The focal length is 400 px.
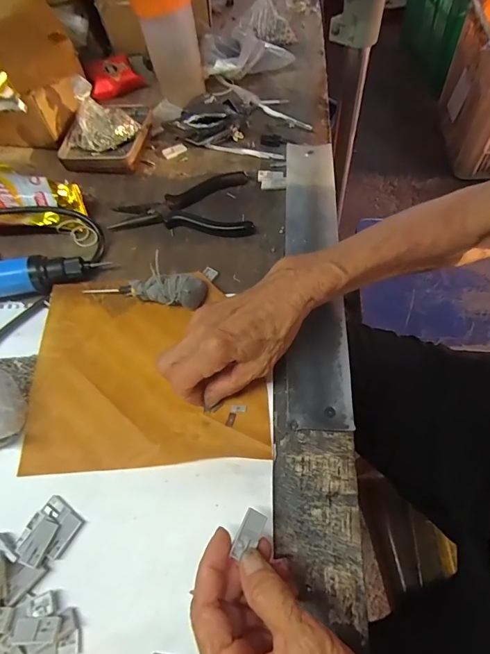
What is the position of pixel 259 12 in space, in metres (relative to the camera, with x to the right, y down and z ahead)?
(0.021, -0.473, 0.595)

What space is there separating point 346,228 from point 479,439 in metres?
0.996

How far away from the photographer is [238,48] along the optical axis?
1.886 ft

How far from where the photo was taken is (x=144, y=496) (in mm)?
286

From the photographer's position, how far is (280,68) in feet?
1.844

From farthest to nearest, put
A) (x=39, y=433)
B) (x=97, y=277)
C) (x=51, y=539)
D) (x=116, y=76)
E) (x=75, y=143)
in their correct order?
(x=116, y=76) → (x=75, y=143) → (x=97, y=277) → (x=39, y=433) → (x=51, y=539)

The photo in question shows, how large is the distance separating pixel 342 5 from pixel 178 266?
0.461 metres

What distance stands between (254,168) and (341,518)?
0.377 m

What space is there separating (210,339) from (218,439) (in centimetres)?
8.7

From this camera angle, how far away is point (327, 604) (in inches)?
9.79

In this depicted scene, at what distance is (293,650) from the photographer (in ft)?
0.578

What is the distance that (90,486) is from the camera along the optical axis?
0.964ft

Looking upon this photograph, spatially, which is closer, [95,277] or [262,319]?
[262,319]

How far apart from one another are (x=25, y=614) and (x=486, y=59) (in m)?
1.515

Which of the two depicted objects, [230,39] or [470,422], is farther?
[230,39]

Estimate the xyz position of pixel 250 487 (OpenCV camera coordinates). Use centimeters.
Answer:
(0.4, 11.3, 28.0)

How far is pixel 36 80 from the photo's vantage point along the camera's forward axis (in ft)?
1.530

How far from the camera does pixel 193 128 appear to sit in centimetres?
47.6

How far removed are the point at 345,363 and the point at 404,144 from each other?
59.19 inches

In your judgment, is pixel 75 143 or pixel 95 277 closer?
pixel 95 277

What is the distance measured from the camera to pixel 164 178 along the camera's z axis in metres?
0.475

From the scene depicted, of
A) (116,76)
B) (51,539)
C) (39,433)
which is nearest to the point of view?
(51,539)

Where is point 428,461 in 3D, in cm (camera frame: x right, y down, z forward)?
(19.5, 14.3, 42.2)
